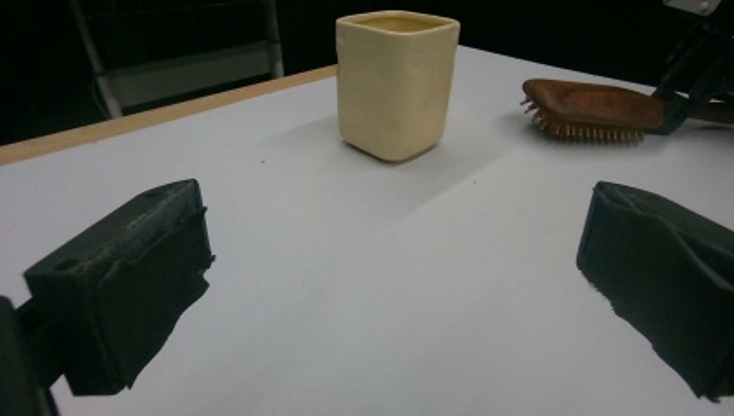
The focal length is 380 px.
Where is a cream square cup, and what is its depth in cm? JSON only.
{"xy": [395, 45], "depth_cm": 27.3}
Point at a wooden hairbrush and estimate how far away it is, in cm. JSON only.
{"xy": [589, 111], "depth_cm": 36.2}
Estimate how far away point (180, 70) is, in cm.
158.3
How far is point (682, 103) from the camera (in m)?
0.369
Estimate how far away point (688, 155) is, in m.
0.366
